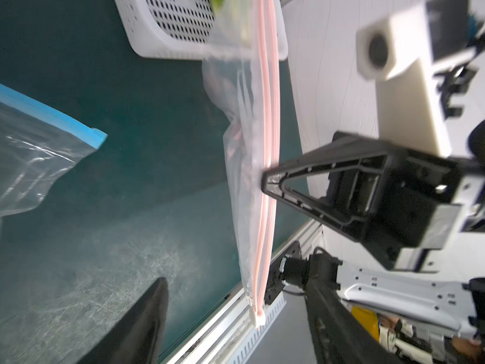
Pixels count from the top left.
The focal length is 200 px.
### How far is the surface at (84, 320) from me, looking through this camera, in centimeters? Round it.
~23 cm

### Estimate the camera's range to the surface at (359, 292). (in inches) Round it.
~16 in

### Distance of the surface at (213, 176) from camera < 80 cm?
yes

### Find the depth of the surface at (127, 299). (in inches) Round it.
~11 in

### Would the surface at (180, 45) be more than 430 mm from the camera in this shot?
no

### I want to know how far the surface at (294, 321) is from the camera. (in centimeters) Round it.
~59 cm

